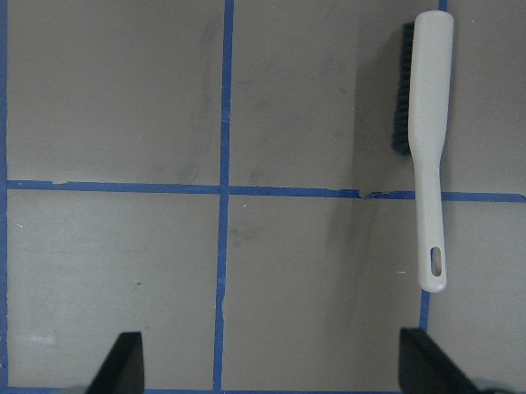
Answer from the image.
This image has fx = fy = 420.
Operator: Where is the white brush handle seen at (433, 24) relative to my fingertips, in my own frame?
1: left: 18.2cm, down: 19.6cm and forward: 27.3cm
2: right: 18.2cm, down: 19.6cm and forward: 27.3cm
3: left: 18.2cm, up: 19.6cm and forward: 27.3cm
4: right: 18.2cm, up: 19.6cm and forward: 27.3cm
Robot: 4
